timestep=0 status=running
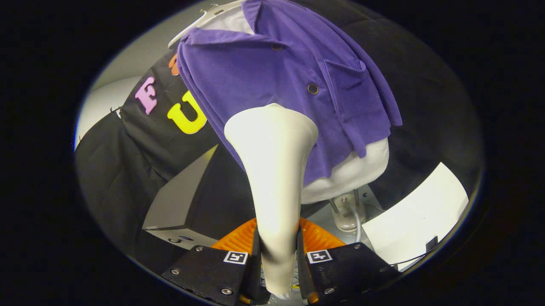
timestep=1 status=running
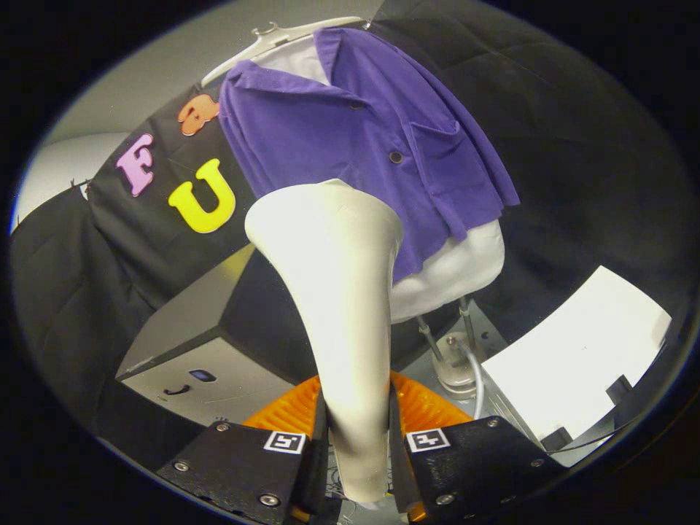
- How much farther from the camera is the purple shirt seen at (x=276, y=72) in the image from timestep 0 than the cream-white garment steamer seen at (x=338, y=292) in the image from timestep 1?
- 8.3 cm.
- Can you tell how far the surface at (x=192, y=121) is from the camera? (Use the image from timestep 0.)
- 75.5 cm.
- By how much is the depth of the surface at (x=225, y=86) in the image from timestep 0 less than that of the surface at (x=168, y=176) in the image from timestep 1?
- 49.0 cm.
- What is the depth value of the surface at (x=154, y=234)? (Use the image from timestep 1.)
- 76.7 cm.
